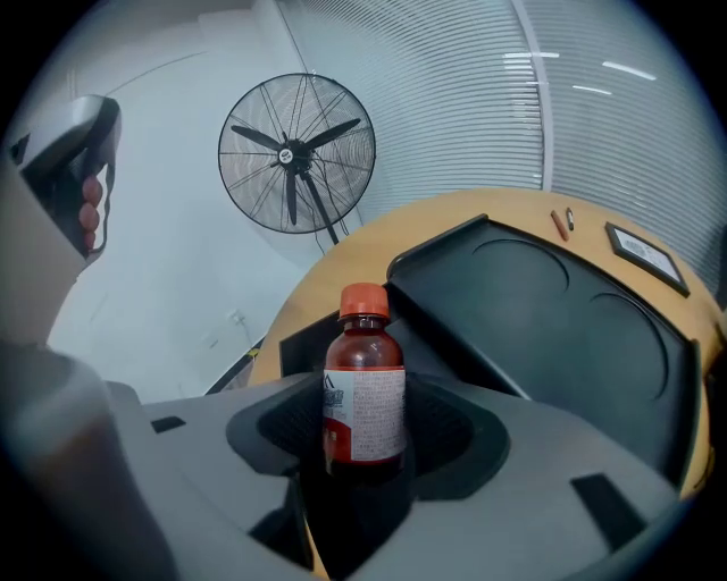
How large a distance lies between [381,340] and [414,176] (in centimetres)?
92.4

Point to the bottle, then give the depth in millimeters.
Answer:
(364, 392), 77 millimeters

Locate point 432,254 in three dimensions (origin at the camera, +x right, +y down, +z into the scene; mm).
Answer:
(62, -33, 151)

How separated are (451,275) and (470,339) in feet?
0.19

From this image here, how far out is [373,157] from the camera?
2.160ft

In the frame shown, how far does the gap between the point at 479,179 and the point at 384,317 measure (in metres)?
0.82

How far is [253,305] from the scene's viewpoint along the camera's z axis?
42.85 inches

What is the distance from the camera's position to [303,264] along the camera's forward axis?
128.8cm

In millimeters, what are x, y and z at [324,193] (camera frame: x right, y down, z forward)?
(-220, -522, 842)

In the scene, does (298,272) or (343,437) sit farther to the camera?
(298,272)

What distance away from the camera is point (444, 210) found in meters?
0.41

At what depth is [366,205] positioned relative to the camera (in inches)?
43.60

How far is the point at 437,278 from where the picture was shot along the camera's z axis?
0.13m

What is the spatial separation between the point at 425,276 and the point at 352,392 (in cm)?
10.4

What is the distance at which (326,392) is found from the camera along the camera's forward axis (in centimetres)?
8.4

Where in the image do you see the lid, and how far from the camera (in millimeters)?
[365,300], 100 millimeters

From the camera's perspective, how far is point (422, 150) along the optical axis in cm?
63.7

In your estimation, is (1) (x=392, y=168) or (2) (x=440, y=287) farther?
(1) (x=392, y=168)
